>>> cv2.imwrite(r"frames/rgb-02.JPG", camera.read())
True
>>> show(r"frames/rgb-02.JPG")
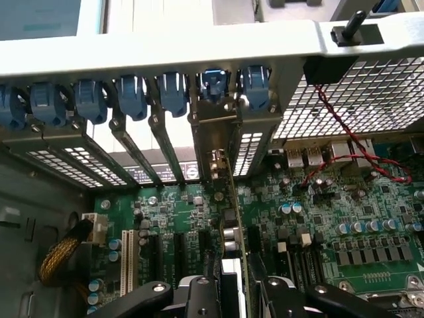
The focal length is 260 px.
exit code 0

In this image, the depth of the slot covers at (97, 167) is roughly 7.0 inches.
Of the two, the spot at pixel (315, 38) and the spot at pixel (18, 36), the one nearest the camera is the spot at pixel (315, 38).
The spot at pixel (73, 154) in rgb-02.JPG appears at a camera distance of 6.0 inches.
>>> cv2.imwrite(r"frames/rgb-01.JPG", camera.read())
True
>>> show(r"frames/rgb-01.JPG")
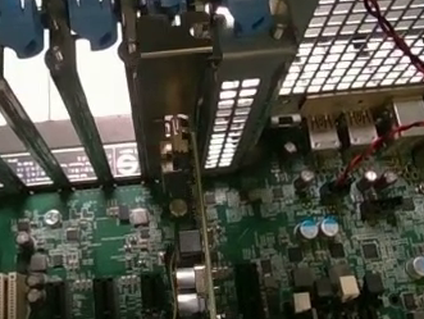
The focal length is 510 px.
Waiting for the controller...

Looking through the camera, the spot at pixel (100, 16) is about 4.9 inches away.
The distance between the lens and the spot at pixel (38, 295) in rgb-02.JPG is 6.3 inches.
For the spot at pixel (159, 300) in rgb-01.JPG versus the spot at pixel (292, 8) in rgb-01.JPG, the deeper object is the spot at pixel (159, 300) in rgb-01.JPG.
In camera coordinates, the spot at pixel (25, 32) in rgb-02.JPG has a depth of 10.9 inches.
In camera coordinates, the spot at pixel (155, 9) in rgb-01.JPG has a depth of 5.3 inches.
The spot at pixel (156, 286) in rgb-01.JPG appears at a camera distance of 8.6 inches.
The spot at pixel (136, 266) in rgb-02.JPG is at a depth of 8.2 inches.
